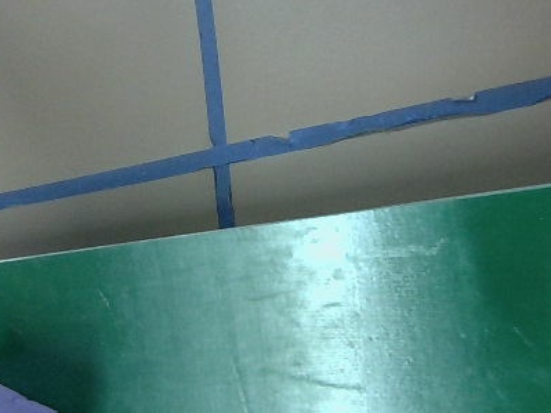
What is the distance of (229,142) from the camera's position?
1.074ft

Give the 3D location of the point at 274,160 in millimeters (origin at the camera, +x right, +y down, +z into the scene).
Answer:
(0, -22, 313)

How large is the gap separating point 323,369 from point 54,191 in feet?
0.784

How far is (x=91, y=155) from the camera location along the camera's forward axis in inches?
14.93

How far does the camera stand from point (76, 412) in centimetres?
28.1

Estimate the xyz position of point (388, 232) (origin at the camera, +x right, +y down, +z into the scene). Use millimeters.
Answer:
(37, 9, 205)

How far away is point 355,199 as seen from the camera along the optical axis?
0.290m

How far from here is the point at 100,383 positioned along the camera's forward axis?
0.273 m

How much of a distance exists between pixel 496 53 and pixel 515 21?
15 millimetres

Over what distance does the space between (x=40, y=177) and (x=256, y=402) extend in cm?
23.3

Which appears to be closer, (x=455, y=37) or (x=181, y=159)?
(x=455, y=37)

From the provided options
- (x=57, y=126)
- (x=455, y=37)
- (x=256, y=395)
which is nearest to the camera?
(x=256, y=395)

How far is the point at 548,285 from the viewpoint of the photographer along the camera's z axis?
0.179m

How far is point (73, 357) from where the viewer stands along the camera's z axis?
281 mm

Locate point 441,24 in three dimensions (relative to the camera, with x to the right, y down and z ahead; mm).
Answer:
(71, -78, 268)

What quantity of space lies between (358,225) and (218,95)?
5.77 inches

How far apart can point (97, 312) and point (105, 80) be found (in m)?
0.154

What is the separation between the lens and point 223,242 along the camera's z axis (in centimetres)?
24.1

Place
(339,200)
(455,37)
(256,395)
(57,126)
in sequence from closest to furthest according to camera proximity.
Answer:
(256,395) → (455,37) → (339,200) → (57,126)

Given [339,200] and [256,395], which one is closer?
[256,395]

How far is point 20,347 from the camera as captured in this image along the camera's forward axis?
0.299 meters

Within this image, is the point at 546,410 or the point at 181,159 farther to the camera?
the point at 181,159

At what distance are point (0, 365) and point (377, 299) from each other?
0.625 ft
